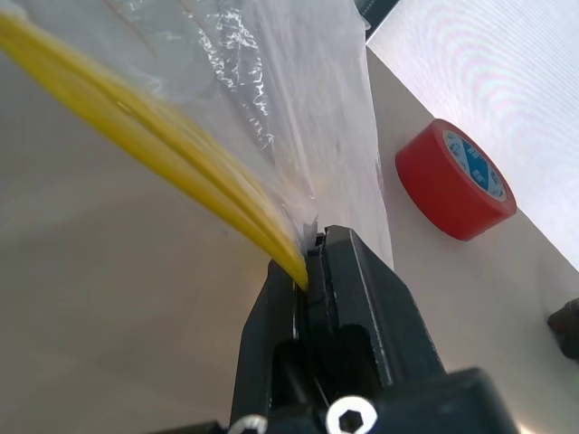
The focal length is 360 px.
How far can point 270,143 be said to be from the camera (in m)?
0.11

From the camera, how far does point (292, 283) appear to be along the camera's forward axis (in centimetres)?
7.1

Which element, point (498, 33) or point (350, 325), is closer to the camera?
point (350, 325)

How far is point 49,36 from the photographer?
0.254ft

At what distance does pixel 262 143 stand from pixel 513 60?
649mm

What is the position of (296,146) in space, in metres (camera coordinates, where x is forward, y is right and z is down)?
(0.112, 0.003, -0.022)

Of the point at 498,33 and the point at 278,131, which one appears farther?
the point at 498,33

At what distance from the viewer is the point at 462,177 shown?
0.30 metres

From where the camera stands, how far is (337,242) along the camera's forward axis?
7.5 centimetres

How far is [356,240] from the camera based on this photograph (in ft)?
0.25

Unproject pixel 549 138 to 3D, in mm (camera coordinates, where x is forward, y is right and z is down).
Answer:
(591, 440, -130)

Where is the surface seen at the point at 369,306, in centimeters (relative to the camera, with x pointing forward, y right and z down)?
(6.1, 1.4, 1.6)

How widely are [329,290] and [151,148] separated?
0.05 m

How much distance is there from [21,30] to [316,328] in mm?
87

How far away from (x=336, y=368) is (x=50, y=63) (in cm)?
8.6

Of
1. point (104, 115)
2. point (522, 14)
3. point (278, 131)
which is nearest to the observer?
point (104, 115)

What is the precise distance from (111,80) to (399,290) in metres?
0.08

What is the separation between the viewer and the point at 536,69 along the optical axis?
1.866 ft

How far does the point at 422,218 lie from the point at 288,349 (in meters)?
0.29

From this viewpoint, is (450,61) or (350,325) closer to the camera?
(350,325)

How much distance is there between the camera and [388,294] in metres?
0.07

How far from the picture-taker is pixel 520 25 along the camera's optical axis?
556mm

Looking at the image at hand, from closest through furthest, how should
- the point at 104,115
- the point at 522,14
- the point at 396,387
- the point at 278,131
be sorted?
the point at 396,387, the point at 104,115, the point at 278,131, the point at 522,14
